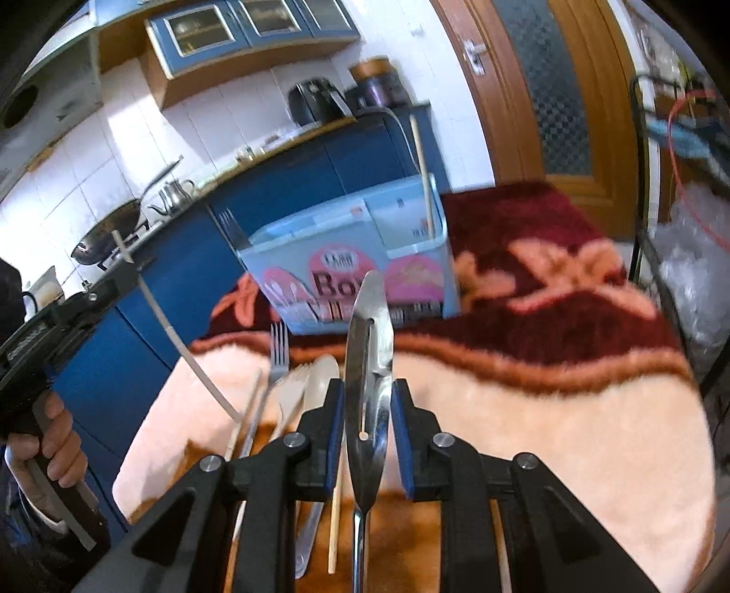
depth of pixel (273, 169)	758 mm
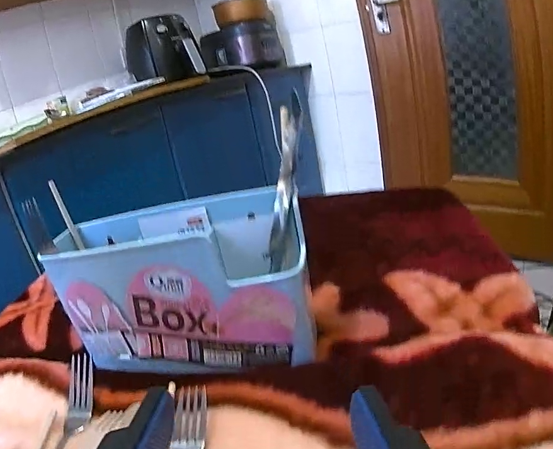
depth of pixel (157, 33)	1157 mm
